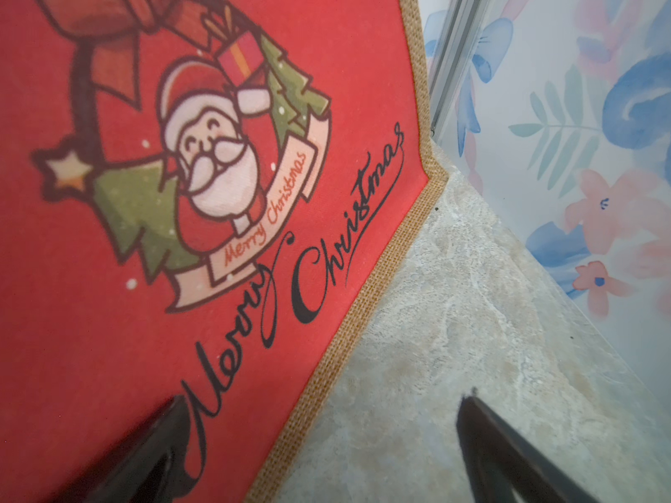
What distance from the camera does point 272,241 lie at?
0.127 meters

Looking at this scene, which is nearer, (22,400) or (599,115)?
(22,400)

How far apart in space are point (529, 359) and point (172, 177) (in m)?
0.243

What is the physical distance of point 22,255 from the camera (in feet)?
0.194

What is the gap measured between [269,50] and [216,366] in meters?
0.117

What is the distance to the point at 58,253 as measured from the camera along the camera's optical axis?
0.064 meters

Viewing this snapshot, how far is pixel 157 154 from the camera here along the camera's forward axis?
3.23 inches

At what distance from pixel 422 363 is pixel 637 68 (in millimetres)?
268

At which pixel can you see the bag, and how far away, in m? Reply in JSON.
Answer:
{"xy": [75, 262], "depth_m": 0.067}

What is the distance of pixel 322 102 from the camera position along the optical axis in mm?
130

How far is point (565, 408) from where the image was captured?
0.185 metres

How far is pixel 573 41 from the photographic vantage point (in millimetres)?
260

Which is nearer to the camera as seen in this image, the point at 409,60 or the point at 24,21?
the point at 24,21

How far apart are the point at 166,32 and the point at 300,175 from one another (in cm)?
6.6

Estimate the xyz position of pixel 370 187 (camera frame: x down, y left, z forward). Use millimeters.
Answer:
(-36, -21, 169)

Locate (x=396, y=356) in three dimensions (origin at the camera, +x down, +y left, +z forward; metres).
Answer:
(0.068, -0.042, 0.195)

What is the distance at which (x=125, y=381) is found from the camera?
3.20 inches

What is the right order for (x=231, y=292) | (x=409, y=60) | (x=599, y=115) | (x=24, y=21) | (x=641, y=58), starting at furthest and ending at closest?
(x=599, y=115) > (x=641, y=58) > (x=409, y=60) > (x=231, y=292) > (x=24, y=21)
